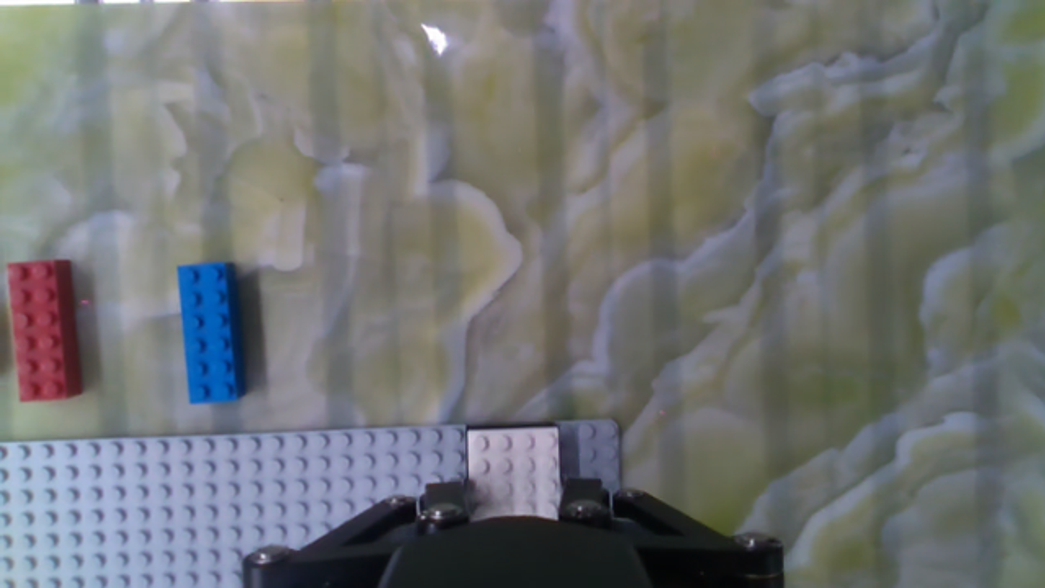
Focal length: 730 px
Operator: If the red block at (38, 278) were knocked straight sideways toward the farther of the photo's left and right edges, which edge would it head for, right or left?
Robot: right
Operator: For a person standing where the camera is and facing the same way, which hand, left or right, is nearer to the blue brick at (208, 291)?
Robot: left
Operator: If I put my fingers on the left side of the red block at (38, 278), from the camera's view, are they between the red block at (38, 278) and the blue brick at (208, 291)?
Robot: no
